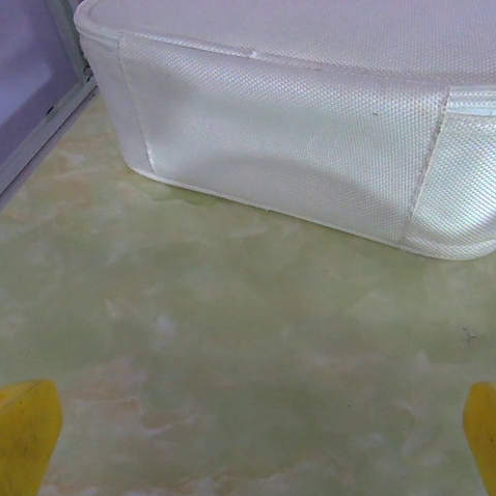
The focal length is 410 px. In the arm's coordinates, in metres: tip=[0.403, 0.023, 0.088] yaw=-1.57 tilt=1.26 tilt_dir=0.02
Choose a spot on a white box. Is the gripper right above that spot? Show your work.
White box: pixel (339, 136)
Going straight down, the gripper lands at: (270, 467)
Offset right in the picture: about 0.032 m
Offset up in the picture: about 0.113 m
Picture right, in the arm's axes = (cos(yaw), sin(yaw)) = (cos(-1.57), sin(-1.57)) = (0.001, -1.000)
Picture up, in the arm's axes = (-sin(yaw), cos(yaw)) = (1.000, 0.001)
Move = offset right * picture right + offset up * picture up = 0.032 * (0.001, -1.000) + 0.113 * (1.000, 0.001) = (0.113, -0.032) m
Goal = tip + move = (0.403, 0.023) + (0.113, -0.032) = (0.516, -0.009) m
Distance to move = sqrt(0.113^2 + (-0.032)^2) = 0.117 m
Lined up (within 0.02 m)? 0.117 >= 0.02, so no
